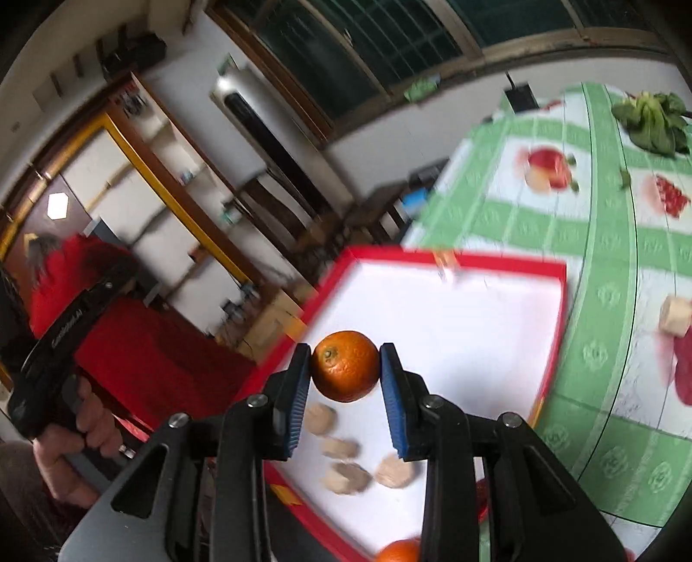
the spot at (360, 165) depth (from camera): 1.8 m
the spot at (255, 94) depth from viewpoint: 1.4 m
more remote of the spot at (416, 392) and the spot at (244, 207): the spot at (244, 207)
